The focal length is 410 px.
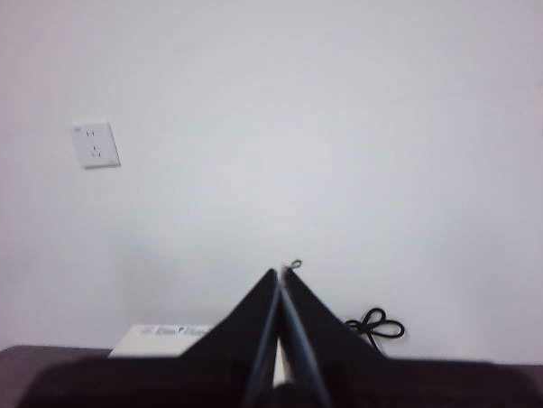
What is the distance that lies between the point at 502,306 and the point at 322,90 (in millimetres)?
546

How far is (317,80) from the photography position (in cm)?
69.7

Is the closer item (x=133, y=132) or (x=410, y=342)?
(x=133, y=132)

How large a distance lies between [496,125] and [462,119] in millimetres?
57

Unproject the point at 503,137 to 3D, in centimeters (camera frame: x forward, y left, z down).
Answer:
(68.1, -39.3, -11.2)

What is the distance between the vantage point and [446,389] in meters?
0.054

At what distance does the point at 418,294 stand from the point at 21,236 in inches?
34.18

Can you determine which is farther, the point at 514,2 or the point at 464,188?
the point at 464,188

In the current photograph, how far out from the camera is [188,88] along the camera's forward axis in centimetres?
74.0

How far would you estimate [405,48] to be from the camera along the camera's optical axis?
656 millimetres

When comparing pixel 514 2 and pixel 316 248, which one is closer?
pixel 514 2

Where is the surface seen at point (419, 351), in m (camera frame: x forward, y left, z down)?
(0.858, -0.313, 0.312)

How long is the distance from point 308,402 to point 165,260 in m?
0.840

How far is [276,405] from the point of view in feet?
0.285

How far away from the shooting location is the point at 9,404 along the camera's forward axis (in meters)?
0.858

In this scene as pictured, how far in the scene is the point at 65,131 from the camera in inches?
32.01

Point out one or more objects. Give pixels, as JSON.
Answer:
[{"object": "cord", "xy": [375, 328]}]

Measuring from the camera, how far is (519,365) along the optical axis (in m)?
0.819
